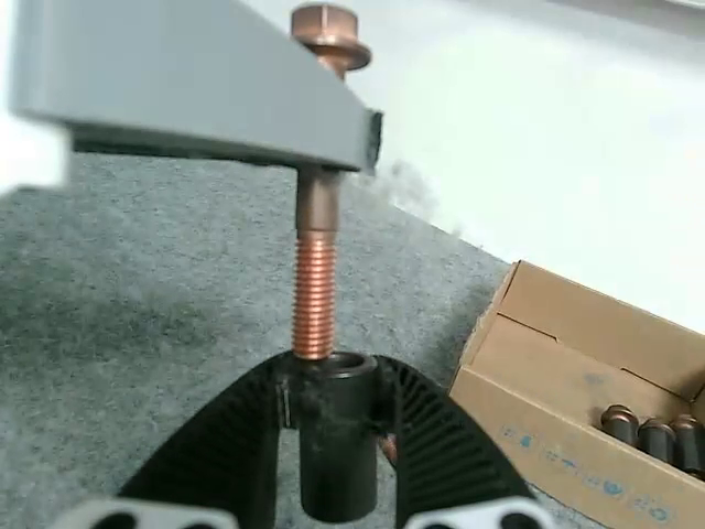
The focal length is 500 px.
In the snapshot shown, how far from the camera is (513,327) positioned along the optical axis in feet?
1.28

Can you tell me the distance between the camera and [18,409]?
0.24 metres

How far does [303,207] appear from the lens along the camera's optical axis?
0.11 meters

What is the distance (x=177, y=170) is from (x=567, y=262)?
400mm

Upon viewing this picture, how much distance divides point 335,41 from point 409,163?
43.3 centimetres

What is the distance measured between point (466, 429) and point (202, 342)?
245 mm

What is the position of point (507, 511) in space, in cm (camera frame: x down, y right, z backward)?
(3.7, 2.1, -7.5)

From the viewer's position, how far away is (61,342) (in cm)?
28.4

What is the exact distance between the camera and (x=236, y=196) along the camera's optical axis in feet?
1.63

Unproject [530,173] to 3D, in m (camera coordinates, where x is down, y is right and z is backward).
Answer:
(-0.084, 0.151, -0.456)

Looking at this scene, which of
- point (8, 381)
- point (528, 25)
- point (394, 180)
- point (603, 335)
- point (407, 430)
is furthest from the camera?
point (394, 180)

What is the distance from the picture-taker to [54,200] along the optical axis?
16.34 inches

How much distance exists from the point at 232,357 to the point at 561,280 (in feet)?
0.79

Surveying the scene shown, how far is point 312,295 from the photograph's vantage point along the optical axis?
110 mm

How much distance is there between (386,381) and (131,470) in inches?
6.77

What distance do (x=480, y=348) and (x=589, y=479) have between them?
123 millimetres

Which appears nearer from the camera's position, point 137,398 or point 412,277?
point 137,398

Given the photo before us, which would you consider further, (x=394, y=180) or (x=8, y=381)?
(x=394, y=180)

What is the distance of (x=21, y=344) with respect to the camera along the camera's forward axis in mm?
277

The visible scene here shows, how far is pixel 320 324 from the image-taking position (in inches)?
4.38

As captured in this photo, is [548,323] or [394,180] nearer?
[548,323]

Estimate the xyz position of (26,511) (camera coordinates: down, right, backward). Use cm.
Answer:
(10.1, -13.8, -20.1)

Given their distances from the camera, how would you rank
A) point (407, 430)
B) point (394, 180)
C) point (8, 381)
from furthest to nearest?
point (394, 180) → point (8, 381) → point (407, 430)
